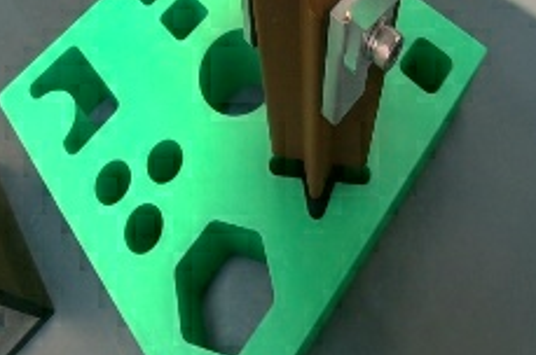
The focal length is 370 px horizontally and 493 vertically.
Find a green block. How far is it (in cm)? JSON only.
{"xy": [127, 120], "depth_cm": 22.9}
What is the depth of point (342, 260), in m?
0.19
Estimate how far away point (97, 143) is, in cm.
22.4
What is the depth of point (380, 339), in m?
0.21
